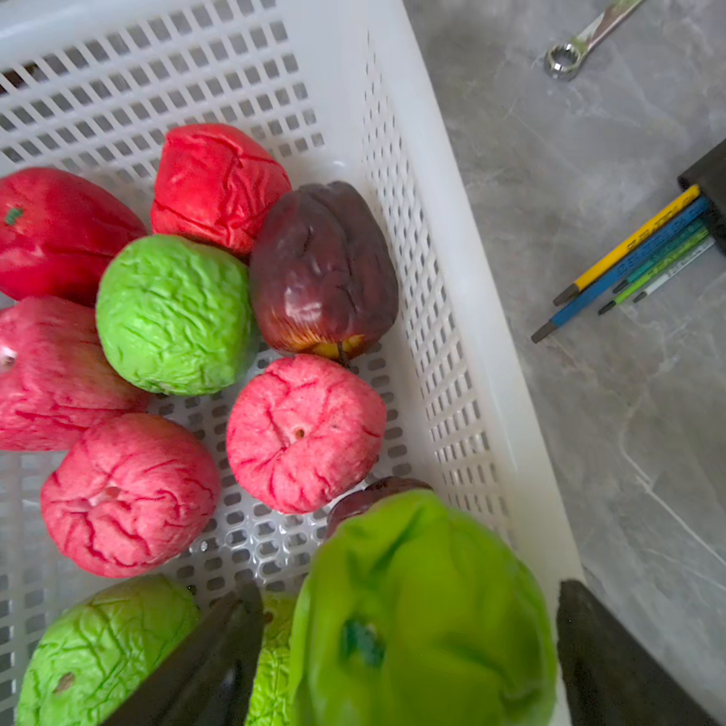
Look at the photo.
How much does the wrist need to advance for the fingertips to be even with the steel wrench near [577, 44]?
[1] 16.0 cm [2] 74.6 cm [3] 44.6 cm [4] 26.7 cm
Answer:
4
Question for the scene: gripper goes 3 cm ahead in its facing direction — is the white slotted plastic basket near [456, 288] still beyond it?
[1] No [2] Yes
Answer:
2
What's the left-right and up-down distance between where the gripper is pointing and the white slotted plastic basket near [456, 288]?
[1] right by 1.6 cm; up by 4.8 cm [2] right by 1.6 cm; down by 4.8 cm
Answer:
1
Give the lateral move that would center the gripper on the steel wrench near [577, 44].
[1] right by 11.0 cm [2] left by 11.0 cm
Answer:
1
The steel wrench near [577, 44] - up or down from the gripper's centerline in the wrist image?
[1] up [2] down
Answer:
1
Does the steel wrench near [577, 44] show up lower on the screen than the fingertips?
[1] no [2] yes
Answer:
1
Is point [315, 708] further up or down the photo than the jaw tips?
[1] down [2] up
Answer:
1
